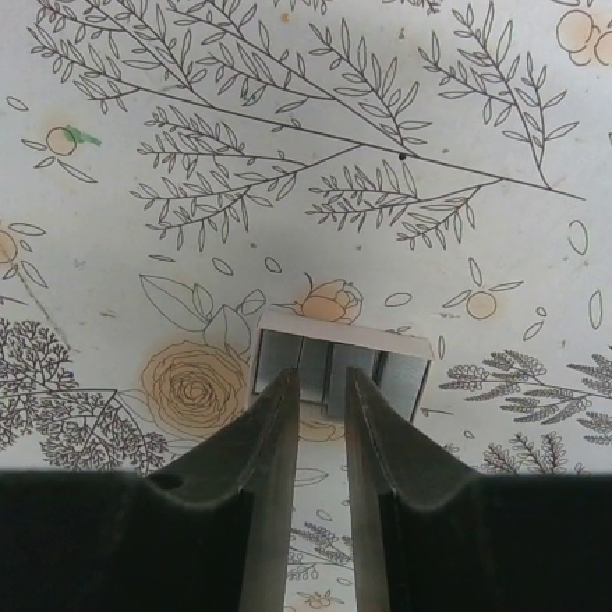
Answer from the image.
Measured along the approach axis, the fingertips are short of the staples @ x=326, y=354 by 1.7 centimeters.
